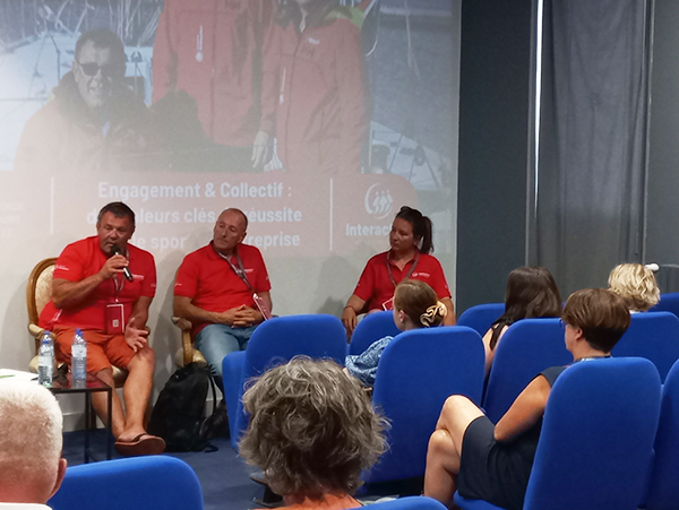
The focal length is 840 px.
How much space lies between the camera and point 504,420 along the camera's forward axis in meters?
2.71

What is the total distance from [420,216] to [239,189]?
4.08ft

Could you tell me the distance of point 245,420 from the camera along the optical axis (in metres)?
3.55

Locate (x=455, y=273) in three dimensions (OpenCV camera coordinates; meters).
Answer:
(0.91, 0.14, 6.60)

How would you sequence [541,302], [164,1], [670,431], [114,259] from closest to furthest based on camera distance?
1. [670,431]
2. [541,302]
3. [114,259]
4. [164,1]

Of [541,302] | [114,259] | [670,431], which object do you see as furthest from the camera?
[114,259]

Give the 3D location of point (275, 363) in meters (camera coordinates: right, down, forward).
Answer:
(-0.27, 0.46, 3.52)

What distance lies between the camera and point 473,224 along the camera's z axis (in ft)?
21.1

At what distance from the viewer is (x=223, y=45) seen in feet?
18.4

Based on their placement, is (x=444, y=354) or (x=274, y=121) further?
(x=274, y=121)

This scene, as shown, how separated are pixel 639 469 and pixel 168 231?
363cm

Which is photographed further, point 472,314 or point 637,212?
point 637,212

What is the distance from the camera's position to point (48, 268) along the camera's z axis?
4.99 m

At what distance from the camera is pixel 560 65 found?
580 cm

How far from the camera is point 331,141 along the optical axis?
603 centimetres

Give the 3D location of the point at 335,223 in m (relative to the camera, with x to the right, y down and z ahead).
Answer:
(-0.03, -0.23, 6.08)

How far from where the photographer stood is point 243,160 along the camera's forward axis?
18.8 ft

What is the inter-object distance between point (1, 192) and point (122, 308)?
100cm

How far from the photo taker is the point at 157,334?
18.0 ft

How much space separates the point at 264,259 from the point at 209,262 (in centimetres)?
62

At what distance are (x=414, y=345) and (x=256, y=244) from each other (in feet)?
9.45

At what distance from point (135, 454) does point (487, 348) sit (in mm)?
1950

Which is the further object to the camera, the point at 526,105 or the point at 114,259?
the point at 526,105
